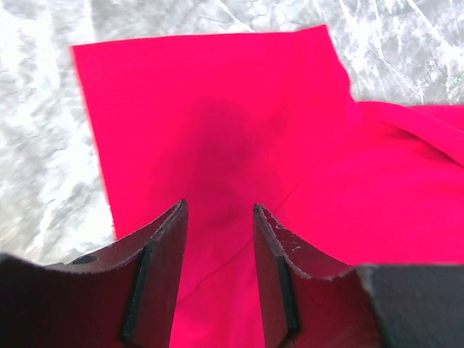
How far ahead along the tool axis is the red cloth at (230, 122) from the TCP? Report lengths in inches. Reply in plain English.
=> In the gripper's forward direction, the gap from the tips to the red cloth at (230, 122) measures 2.8 in.
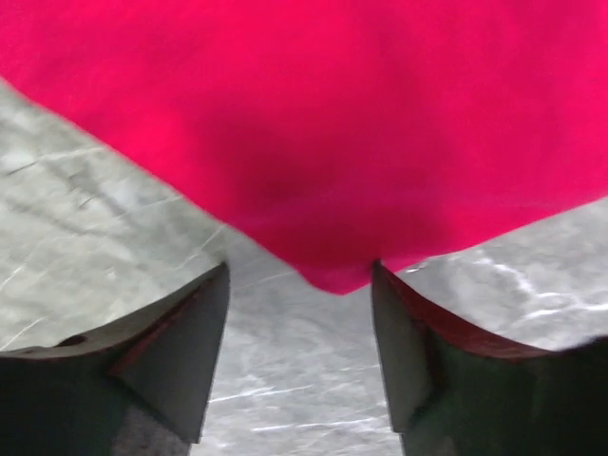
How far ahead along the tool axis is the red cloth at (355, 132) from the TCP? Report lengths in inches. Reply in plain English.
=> In the gripper's forward direction, the gap from the tips to the red cloth at (355, 132) measures 0.7 in.
